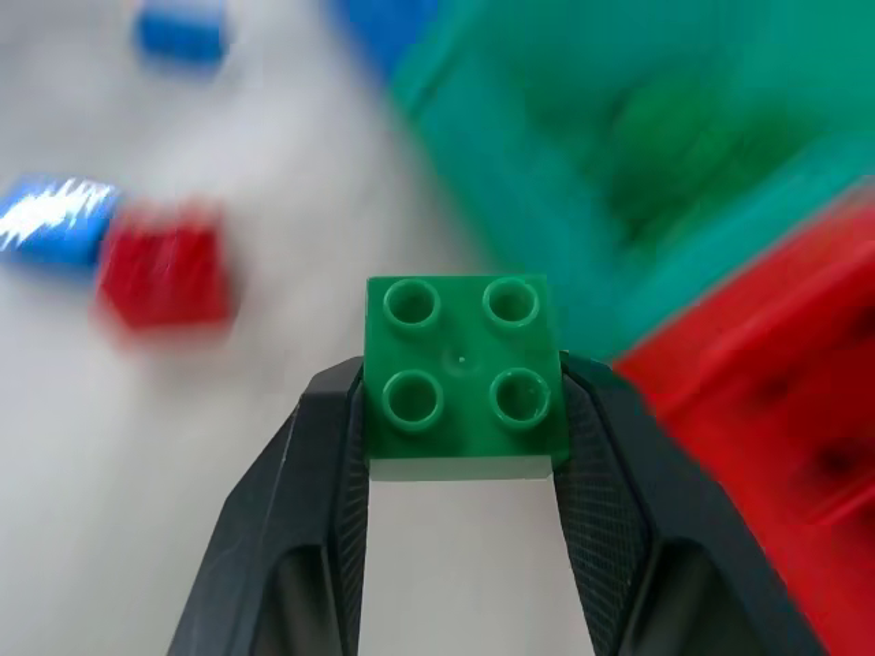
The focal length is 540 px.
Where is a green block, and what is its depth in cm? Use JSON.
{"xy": [462, 377], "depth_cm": 8.6}
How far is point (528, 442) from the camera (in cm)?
8.2
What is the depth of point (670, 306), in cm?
11.5
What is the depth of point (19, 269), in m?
0.16
